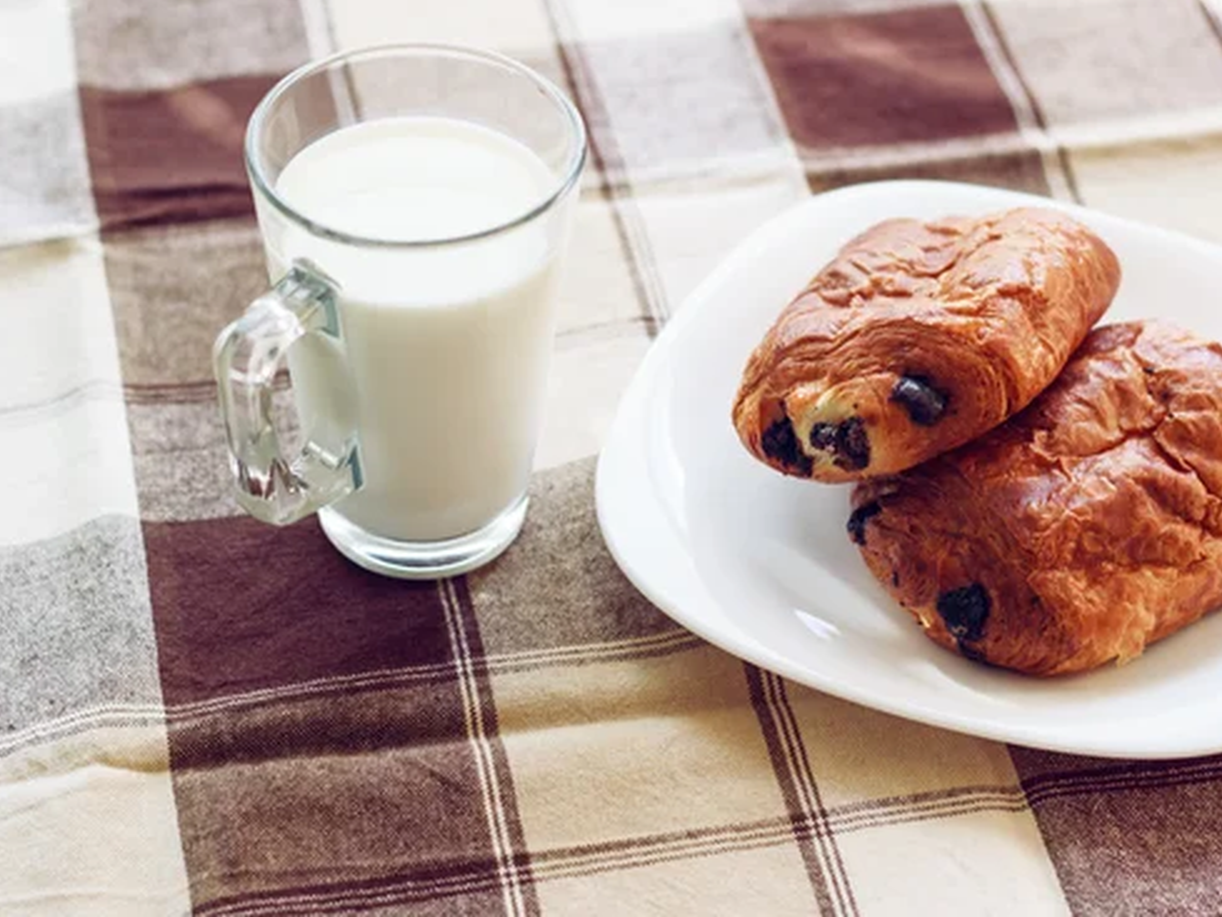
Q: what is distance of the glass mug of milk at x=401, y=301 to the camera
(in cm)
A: 58.7 cm
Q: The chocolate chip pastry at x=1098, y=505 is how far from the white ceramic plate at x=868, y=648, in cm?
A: 6.6 cm
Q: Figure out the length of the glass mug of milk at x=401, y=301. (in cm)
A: 12.5 cm
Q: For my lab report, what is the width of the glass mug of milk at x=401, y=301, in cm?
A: 7.0 cm
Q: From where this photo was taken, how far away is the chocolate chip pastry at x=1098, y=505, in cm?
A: 60.0 cm
